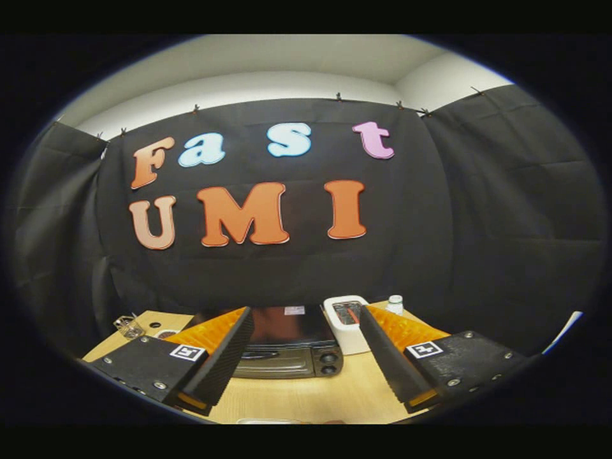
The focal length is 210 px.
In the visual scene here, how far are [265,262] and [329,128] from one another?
70.8cm

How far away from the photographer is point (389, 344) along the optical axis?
8.3cm

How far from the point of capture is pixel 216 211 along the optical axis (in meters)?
0.79

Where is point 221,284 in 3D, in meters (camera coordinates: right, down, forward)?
(-0.350, 0.258, 0.784)

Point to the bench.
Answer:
(301, 398)

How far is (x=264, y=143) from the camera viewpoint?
2.591 feet

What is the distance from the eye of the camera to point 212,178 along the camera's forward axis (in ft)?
2.56

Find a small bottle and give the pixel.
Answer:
(395,304)

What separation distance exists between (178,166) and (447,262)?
4.431 ft

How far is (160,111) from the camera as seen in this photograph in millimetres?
830

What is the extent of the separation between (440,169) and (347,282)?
0.76 meters

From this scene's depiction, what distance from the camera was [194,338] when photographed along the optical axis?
86 mm

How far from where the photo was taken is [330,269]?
2.649 feet

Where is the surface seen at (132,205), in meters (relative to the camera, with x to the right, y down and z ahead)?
(-0.848, -0.148, 0.752)

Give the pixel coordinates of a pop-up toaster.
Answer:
(347, 322)

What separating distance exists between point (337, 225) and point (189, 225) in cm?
61.2

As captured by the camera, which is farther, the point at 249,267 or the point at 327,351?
the point at 249,267

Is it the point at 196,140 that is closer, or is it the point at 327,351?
the point at 327,351

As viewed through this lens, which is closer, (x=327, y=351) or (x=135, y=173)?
(x=327, y=351)

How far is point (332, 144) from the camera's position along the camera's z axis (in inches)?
31.86
